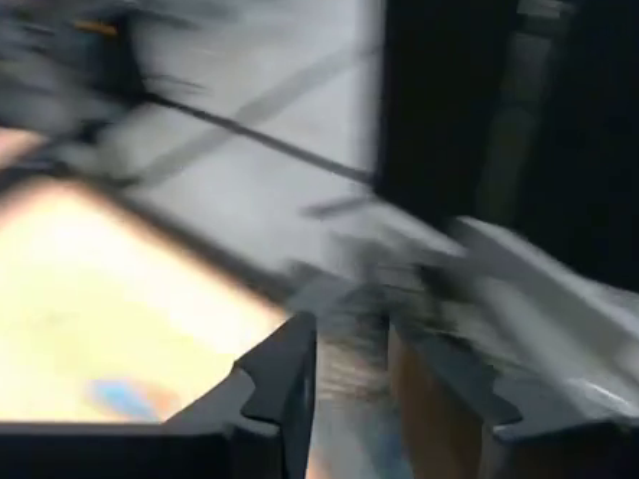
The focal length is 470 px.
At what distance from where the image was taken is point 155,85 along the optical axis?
8.339ft

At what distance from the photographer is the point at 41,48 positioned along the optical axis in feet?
6.881

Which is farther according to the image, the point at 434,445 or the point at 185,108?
the point at 185,108

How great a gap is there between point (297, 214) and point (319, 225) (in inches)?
4.24

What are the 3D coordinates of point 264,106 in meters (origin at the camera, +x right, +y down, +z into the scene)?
(-0.282, -0.684, 2.403)

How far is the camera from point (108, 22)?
2.140m

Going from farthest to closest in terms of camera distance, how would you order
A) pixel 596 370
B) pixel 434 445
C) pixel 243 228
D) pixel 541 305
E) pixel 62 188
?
pixel 243 228 → pixel 62 188 → pixel 541 305 → pixel 596 370 → pixel 434 445

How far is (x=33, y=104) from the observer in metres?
2.115

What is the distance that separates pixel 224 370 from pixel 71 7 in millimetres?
2310

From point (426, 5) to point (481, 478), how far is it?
3.689ft

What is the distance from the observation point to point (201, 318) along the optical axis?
42.1cm

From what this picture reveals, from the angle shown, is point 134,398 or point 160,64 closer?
point 134,398

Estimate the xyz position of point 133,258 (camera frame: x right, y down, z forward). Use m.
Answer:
(-0.193, 0.020, 0.480)

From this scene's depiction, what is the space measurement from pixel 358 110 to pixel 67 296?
2049 mm

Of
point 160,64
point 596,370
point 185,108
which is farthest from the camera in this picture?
point 160,64

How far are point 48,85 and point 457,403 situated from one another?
9.092ft

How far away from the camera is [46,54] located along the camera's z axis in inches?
82.61

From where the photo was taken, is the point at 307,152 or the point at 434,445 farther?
the point at 307,152

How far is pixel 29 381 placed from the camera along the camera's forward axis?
0.382m

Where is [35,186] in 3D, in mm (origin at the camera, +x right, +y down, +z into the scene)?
(-362, -67, 585)

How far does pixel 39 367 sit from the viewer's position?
1.283ft

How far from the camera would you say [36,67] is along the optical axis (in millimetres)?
2224

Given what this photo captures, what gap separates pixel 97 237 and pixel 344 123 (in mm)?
1856
